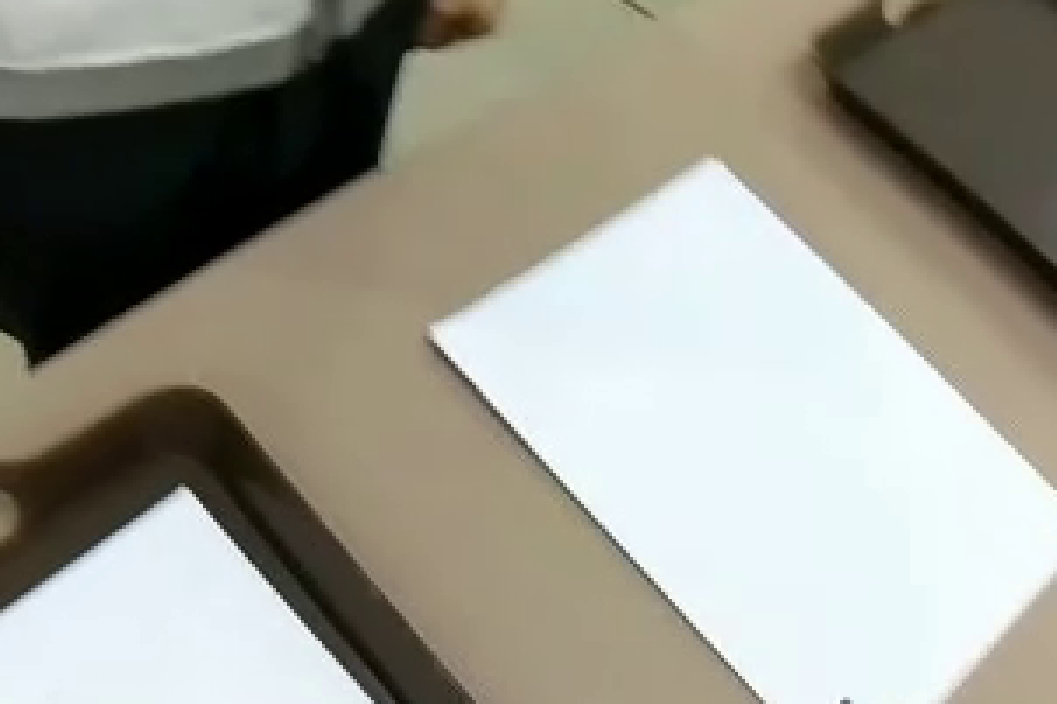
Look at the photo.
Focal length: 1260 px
Which way along the image's horizontal axis does the dark brown tray seen at column 988, row 61 need to go to meet the paper seen at column 827, row 509? Reply with left or right.
left
To get to the paper seen at column 827, row 509, does the dark brown tray seen at column 988, row 61 need to travel up or down in the frame?
down
